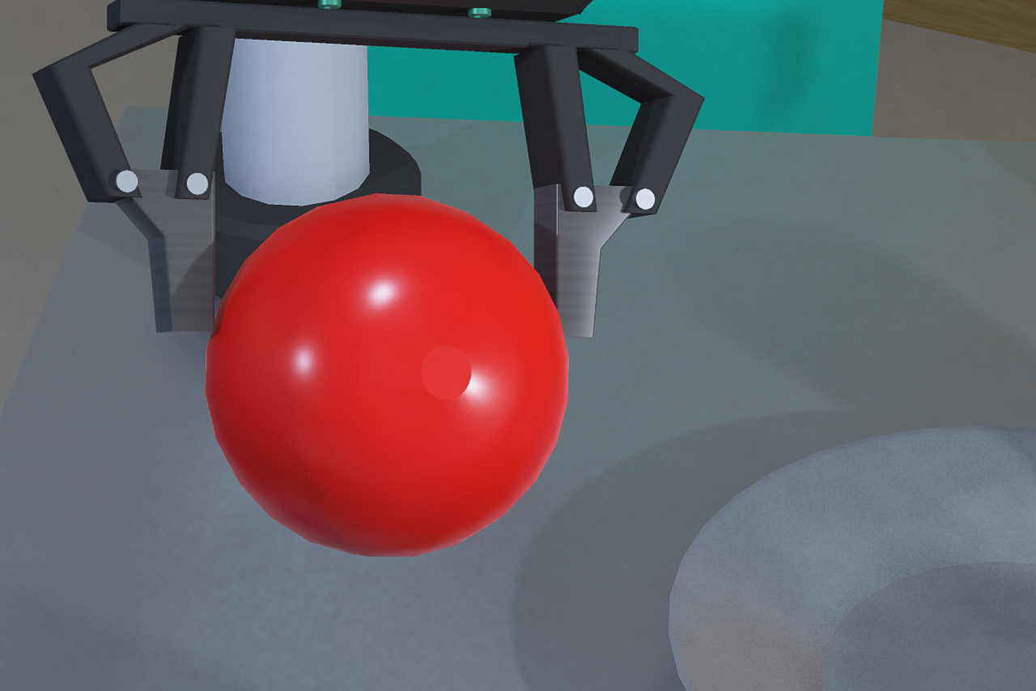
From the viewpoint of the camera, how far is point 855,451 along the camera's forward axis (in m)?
0.892

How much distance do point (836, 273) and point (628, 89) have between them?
0.400 meters

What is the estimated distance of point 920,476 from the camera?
891 mm

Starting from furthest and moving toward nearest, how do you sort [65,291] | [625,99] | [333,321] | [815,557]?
[625,99], [65,291], [815,557], [333,321]

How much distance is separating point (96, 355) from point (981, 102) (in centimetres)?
231.8

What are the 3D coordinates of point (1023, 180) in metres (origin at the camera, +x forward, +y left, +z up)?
(1.092, -0.195, 0.064)

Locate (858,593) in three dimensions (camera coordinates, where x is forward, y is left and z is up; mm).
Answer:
(860, -103, -75)

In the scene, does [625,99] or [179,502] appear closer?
[179,502]

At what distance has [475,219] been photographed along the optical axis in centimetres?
60.3

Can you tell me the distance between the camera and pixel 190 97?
0.593 metres

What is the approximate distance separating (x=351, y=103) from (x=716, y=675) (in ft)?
0.923

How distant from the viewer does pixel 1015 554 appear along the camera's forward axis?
878 millimetres

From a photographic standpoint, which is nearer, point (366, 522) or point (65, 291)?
point (366, 522)

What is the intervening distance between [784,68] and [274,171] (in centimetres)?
131.1

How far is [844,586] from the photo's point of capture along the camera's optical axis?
861 millimetres

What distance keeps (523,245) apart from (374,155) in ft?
0.213

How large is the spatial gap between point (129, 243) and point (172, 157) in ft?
1.478

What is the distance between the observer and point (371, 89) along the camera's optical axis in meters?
2.294

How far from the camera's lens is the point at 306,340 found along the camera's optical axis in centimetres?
57.6

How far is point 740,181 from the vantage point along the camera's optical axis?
108.8 cm

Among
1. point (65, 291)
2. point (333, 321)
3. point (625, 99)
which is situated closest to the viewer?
point (333, 321)

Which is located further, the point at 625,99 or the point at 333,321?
the point at 625,99

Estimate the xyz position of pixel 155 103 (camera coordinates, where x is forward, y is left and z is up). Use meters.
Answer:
(3.157, 0.404, 0.269)
